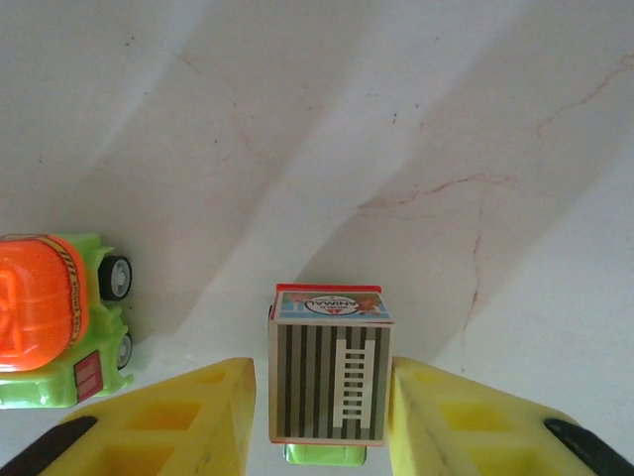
The z-distance from the camera to the surface at 33,116 is 11 centimetres.
Of the orange-topped green car @ 50,317 and the surface at 167,226, the more remote from the camera is the surface at 167,226.
Along the camera's viewing axis, the grey striped box truck @ 329,372 is 8 centimetres out.
